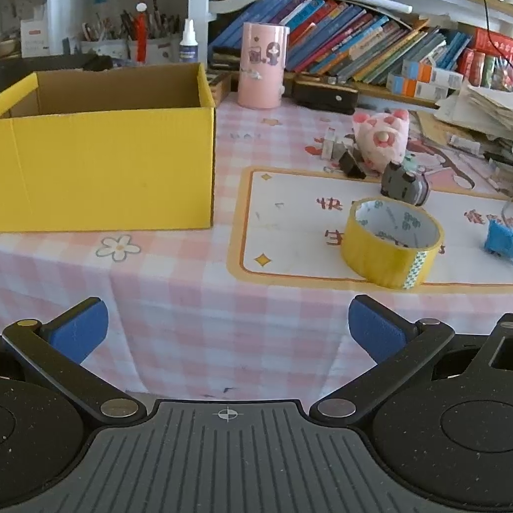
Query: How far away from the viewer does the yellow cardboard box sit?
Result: About 29 centimetres from the camera.
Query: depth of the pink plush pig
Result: 44 centimetres or so.
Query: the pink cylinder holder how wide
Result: Looks like 8 centimetres.
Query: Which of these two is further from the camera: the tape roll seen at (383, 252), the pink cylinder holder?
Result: My answer is the pink cylinder holder.
